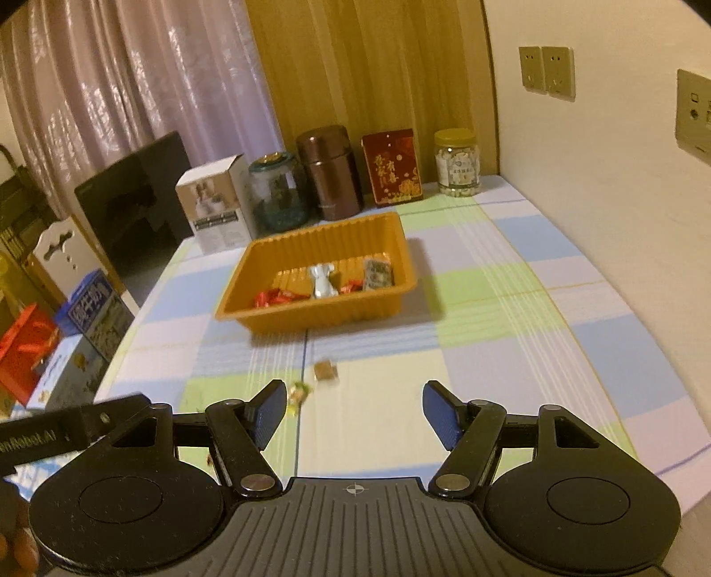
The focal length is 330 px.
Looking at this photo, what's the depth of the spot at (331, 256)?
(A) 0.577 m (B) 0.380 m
(A) 0.577 m
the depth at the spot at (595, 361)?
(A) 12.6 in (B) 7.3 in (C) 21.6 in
(A) 12.6 in
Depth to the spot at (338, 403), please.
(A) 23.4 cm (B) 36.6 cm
(B) 36.6 cm
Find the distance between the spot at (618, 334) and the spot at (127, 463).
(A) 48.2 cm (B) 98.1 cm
(A) 48.2 cm
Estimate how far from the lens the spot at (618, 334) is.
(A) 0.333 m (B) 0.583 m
(A) 0.333 m
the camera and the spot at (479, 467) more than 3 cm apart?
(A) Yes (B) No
(A) Yes
